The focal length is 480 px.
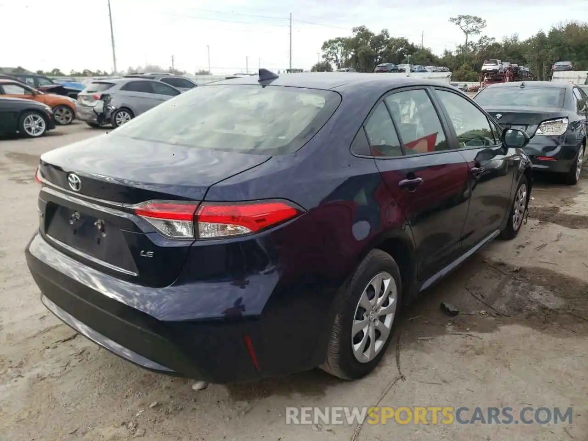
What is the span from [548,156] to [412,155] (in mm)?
4849

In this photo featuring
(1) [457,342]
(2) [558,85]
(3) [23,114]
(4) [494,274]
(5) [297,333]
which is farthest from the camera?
(3) [23,114]

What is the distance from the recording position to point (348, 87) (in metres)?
2.76

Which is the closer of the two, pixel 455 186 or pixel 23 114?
pixel 455 186

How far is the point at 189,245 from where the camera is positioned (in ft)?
6.33

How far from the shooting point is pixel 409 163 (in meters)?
2.78

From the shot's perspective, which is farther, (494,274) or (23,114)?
(23,114)

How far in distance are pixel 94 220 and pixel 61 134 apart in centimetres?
1277

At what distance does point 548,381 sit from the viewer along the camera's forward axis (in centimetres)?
267

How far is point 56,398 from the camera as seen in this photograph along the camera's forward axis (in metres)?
2.47

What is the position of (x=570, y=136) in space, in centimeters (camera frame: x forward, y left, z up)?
(677, -391, 119)

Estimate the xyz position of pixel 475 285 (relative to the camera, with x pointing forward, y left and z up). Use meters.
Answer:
(3.90, -1.48, -0.53)

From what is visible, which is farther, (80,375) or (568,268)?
(568,268)

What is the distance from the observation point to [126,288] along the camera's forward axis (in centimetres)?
206

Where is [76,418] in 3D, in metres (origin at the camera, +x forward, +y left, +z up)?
(2.33, 1.06, -0.97)

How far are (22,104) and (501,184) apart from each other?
39.7 ft

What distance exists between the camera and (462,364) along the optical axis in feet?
9.22

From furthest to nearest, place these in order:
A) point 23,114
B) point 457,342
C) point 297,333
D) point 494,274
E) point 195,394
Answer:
point 23,114 > point 494,274 > point 457,342 > point 195,394 > point 297,333

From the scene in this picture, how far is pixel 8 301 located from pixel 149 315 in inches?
82.0

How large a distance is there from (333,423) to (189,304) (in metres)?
0.99

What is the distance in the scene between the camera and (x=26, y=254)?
2652 millimetres

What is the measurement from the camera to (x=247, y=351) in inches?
79.9

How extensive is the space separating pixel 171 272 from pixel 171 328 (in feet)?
0.75
